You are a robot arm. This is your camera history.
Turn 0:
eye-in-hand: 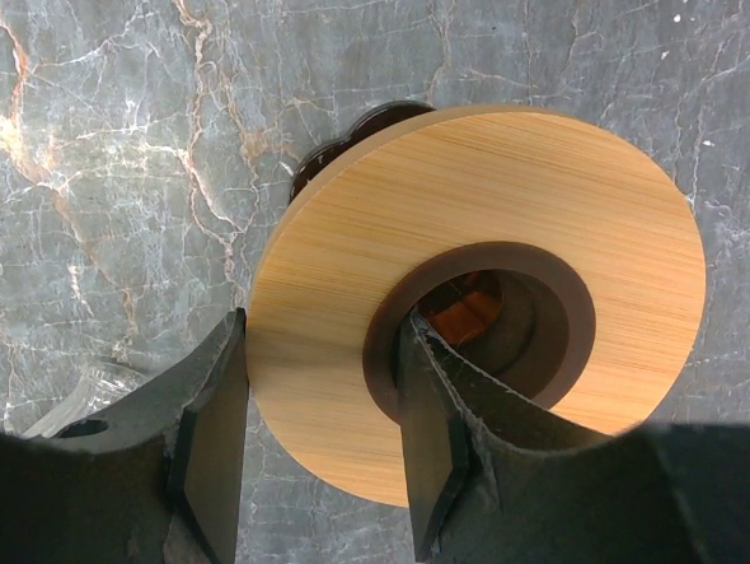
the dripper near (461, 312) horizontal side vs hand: Right.
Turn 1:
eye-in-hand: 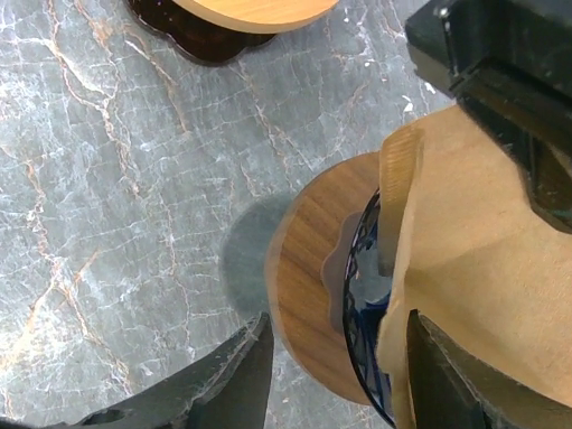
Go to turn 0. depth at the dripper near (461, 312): 16 centimeters.
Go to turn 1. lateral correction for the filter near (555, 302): Right by 7 centimeters.
